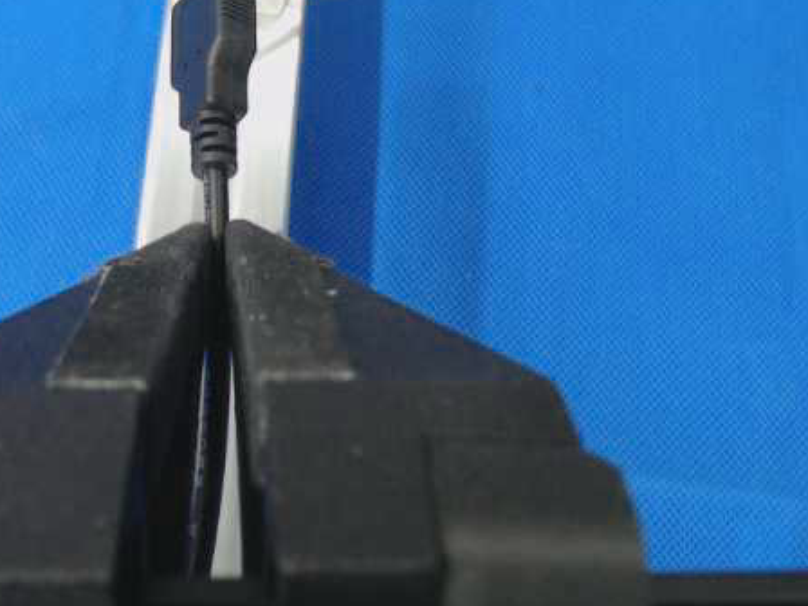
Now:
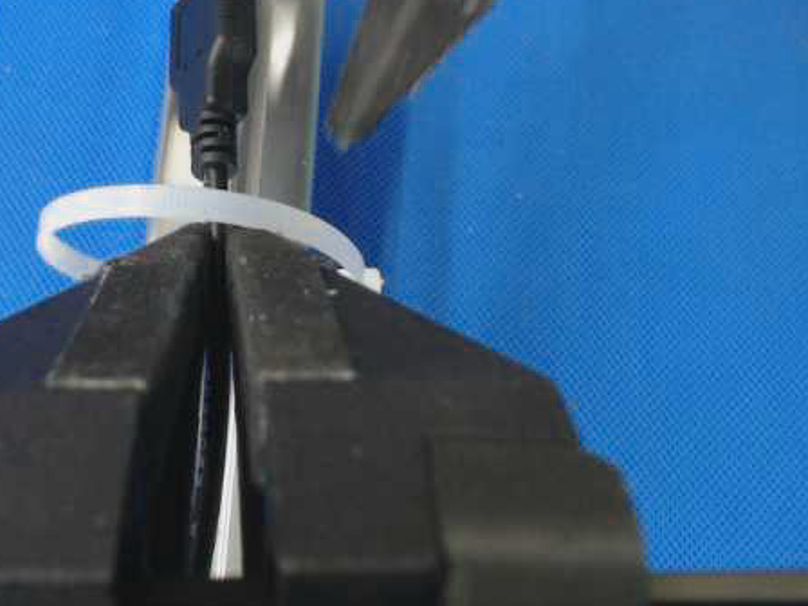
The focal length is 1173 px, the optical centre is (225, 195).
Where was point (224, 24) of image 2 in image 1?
moved
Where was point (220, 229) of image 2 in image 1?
on the gripper
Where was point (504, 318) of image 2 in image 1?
[478, 26]
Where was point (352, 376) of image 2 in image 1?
on the gripper
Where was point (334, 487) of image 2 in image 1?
on the gripper
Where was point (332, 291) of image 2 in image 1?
on the gripper
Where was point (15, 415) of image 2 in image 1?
on the gripper
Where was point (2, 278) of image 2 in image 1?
out of view
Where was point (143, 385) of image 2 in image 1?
on the gripper
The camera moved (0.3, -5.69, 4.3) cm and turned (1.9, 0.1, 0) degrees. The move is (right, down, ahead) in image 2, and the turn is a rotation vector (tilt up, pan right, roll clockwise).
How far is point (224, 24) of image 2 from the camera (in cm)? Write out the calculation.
In image 1: it moved, so can't triangulate
Estimated depth ≈ 17.1 cm
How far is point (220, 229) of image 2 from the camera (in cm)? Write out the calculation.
In image 1: it moves with the camera, so can't triangulate
Estimated depth ≈ 15.0 cm
